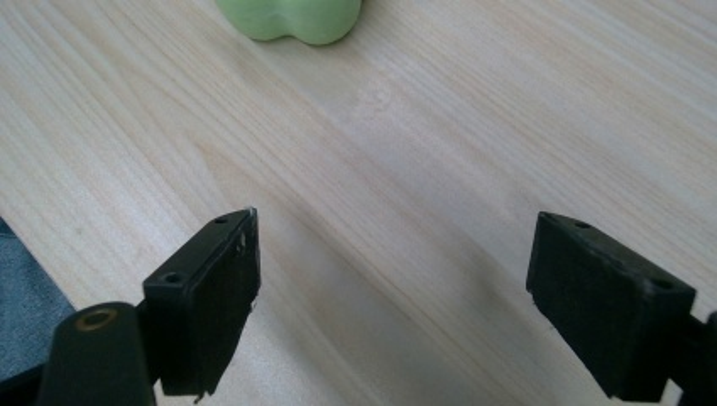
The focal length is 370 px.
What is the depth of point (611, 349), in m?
0.069
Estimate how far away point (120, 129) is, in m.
0.139
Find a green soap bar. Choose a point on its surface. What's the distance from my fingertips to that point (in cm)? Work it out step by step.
Where the fingertips would meet: at (386, 231), depth ~ 11.2 cm
Green soap bar: at (315, 21), depth ~ 12.6 cm
Ahead = object depth - fingertip depth = 12.6 - 11.2 = 1.4 cm
Right of the fingertips ~ -2.3 cm
Down from the fingertips ~ -7.1 cm
Total distance = sqrt(ahead**2 + right**2 + down**2) = sqrt(1.4**2 + (-2.3)**2 + (-7.1)**2) = 7.6 cm
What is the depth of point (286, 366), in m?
0.119
